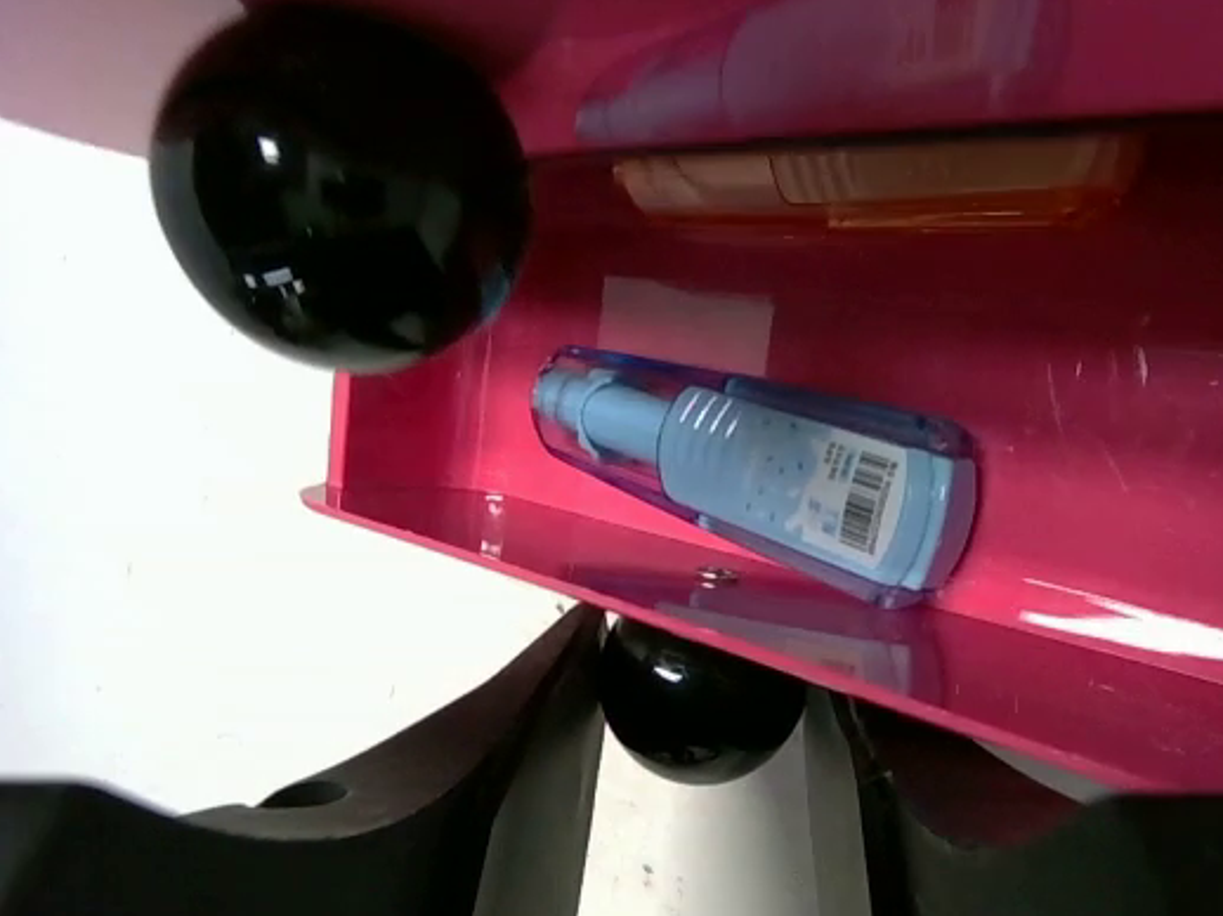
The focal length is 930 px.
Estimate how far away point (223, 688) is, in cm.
28.9
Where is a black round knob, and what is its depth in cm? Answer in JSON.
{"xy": [702, 714], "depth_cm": 12.2}
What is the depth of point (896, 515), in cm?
12.4
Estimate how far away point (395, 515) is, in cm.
16.0
